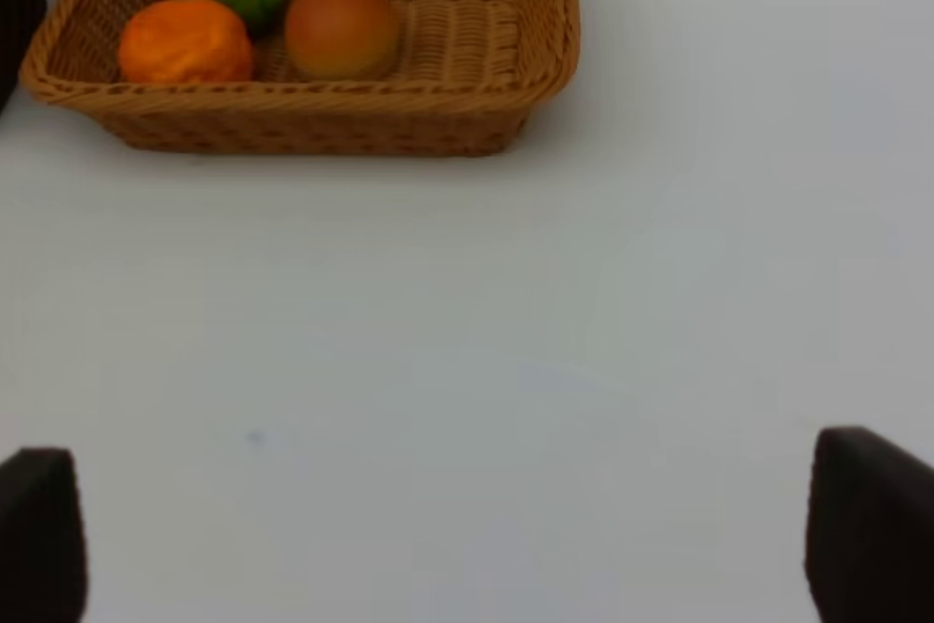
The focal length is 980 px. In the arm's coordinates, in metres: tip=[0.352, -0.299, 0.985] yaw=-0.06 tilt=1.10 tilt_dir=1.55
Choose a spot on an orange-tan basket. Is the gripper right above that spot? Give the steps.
Orange-tan basket: pixel (300, 118)
Where the gripper would land: below the picture
Error right in the picture: about -0.083 m
Error up in the picture: about 0.332 m
Picture right, in the arm's axes = (cos(yaw), sin(yaw)) = (cos(-0.06), sin(-0.06)) = (0.998, -0.060)
Picture up, in the arm's axes = (-sin(yaw), cos(yaw)) = (0.060, 0.998)
Move = error right * picture right + error up * picture up = -0.083 * (0.998, -0.060) + 0.332 * (0.060, 0.998) = (-0.063, 0.336) m
Target = tip + move = (0.352, -0.299) + (-0.063, 0.336) = (0.289, 0.037) m
Distance to move = sqrt((-0.063)^2 + 0.336^2) = 0.342 m
Lined up (within 0.02 m)? 0.342 >= 0.02, so no
